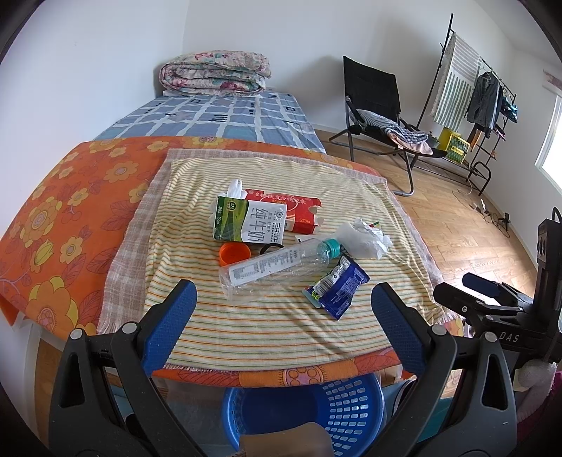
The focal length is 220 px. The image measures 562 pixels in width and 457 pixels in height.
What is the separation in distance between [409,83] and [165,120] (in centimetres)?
206.5

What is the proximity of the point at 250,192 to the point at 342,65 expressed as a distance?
175.8cm

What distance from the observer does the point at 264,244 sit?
0.345m

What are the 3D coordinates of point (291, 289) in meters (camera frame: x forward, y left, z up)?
(0.306, -0.014, -0.099)

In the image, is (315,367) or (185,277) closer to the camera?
(315,367)

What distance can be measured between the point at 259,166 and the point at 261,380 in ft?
1.509

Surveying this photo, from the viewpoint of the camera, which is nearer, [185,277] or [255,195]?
[185,277]

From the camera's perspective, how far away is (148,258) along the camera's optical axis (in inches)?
11.05

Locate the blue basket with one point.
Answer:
(337, 411)

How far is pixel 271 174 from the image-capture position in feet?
1.676

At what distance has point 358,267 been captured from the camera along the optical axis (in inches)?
13.31

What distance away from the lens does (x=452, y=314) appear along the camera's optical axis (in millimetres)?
331

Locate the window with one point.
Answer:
(551, 148)

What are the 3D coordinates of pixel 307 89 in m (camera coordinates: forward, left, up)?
(1.616, -0.226, 1.143)

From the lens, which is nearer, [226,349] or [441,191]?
[226,349]

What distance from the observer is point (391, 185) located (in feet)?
4.506

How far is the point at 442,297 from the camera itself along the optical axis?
0.142m

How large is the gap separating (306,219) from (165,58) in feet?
5.181

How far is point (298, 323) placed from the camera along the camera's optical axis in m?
0.273
